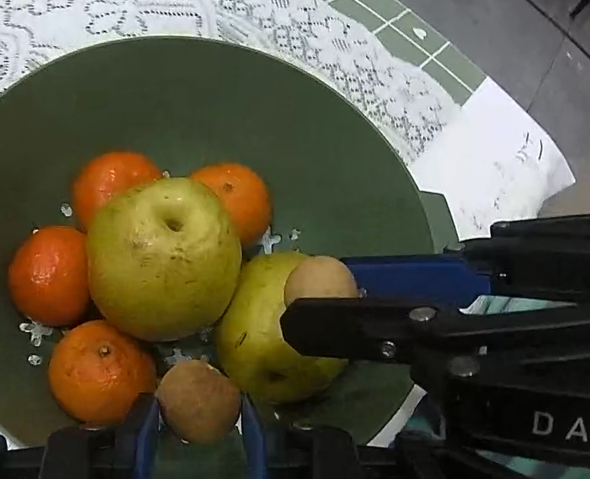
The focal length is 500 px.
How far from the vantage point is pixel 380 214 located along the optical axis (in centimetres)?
23.3

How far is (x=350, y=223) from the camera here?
9.80 inches

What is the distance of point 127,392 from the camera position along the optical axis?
0.182 metres

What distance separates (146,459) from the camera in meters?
0.106

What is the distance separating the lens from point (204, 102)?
0.799 feet

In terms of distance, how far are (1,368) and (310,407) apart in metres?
0.125

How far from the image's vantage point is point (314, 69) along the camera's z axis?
36.1 cm

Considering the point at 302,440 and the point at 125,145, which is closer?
the point at 302,440

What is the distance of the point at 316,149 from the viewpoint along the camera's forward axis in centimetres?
24.8

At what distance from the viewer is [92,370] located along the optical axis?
0.178 metres

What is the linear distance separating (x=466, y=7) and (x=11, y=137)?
159.6 cm

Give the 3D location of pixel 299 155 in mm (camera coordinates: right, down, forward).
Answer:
(3, -43, 255)

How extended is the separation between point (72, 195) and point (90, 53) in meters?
0.071

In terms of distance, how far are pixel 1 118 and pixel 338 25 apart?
30.1cm

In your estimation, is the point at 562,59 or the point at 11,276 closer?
the point at 11,276

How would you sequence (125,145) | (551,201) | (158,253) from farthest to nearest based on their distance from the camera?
1. (551,201)
2. (125,145)
3. (158,253)

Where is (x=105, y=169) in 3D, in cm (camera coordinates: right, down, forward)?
(-8.5, -3.3, 21.6)

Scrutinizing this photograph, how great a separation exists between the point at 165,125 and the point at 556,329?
207 millimetres

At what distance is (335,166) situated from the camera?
247 millimetres

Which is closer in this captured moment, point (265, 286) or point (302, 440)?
point (302, 440)

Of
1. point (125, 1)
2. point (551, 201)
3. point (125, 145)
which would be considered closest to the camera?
point (125, 145)

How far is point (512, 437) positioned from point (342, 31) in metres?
0.370

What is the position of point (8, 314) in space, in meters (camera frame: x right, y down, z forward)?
(-0.122, 0.031, 0.188)
